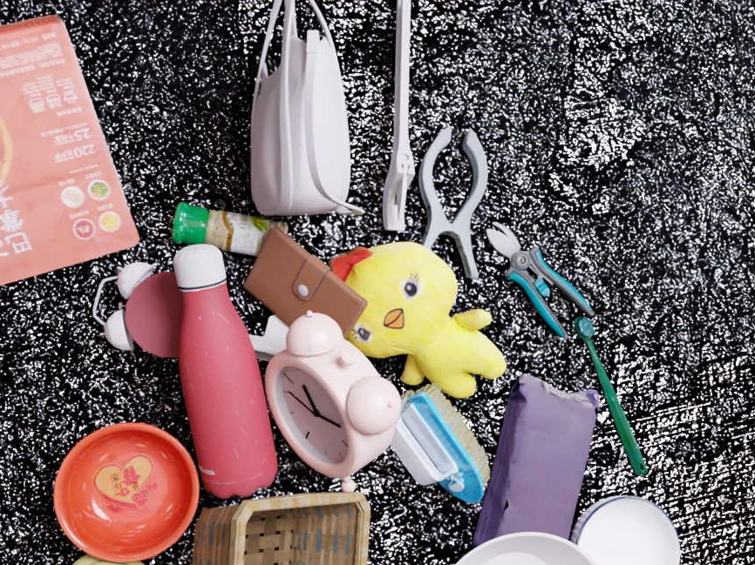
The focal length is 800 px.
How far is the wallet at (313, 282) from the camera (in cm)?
78.7
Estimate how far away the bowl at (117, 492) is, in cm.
76.9
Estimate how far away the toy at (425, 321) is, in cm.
81.0
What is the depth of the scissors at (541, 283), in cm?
87.5
